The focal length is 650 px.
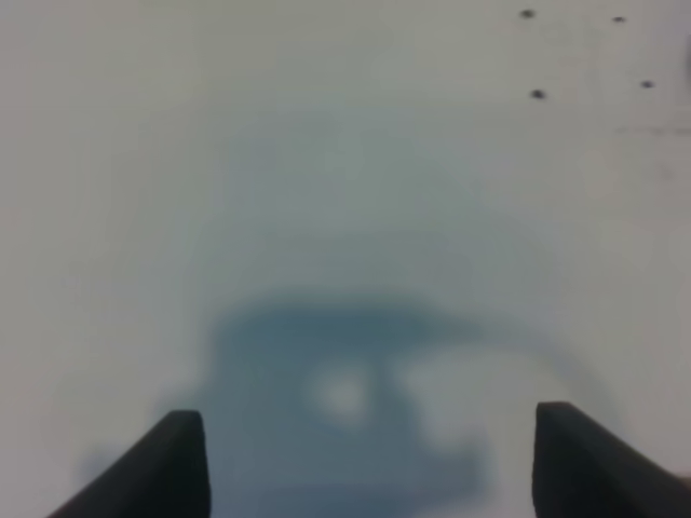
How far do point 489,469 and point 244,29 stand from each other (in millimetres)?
279

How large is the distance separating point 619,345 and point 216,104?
0.819 feet

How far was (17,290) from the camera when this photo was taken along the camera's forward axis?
332 millimetres

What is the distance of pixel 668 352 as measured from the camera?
0.329 m

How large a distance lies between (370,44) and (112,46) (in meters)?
0.151

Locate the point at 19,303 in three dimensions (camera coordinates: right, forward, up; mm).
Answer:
(-161, 330, -24)

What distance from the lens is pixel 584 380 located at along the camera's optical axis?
12.73 inches

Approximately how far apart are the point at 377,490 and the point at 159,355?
122mm

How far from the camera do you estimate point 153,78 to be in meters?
0.378

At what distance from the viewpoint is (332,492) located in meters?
0.300

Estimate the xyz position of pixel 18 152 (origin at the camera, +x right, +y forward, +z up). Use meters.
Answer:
(-0.176, 0.359, 0.056)

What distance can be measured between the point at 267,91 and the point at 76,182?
11.5 centimetres

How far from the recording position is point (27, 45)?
38.5 cm

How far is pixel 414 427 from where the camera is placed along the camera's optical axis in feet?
1.024

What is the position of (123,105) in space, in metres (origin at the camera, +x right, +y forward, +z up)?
(-0.123, 0.370, 0.084)

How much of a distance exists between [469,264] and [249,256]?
4.52 inches

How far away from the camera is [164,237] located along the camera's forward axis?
1.113 feet

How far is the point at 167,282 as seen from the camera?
33.2 centimetres
